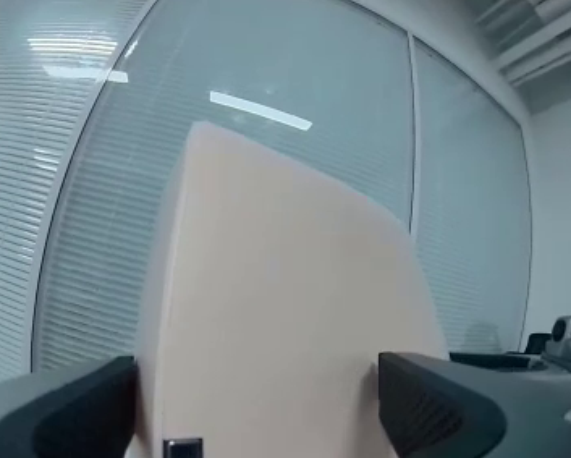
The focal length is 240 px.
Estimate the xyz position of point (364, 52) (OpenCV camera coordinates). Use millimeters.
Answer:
(340, -740, 891)

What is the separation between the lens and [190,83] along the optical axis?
660 mm

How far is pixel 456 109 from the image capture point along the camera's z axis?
1037mm

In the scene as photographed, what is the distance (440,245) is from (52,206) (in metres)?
1.283

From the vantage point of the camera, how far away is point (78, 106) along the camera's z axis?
1.803 feet

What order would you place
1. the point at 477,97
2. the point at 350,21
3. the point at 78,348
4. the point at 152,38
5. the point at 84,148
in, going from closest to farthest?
the point at 78,348 → the point at 84,148 → the point at 152,38 → the point at 350,21 → the point at 477,97

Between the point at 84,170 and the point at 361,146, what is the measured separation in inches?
33.71

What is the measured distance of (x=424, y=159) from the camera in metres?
0.890

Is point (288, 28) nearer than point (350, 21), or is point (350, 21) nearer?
point (288, 28)

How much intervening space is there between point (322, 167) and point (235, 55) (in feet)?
1.573

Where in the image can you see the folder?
[275,366]

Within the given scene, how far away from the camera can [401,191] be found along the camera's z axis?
32.71 inches

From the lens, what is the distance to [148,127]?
0.608 m

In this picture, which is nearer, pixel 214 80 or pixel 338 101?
pixel 214 80

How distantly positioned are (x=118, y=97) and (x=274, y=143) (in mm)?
493

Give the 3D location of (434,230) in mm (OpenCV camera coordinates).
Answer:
(564, 2, 859)

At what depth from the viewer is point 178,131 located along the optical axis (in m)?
0.633

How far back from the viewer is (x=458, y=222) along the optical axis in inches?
36.01
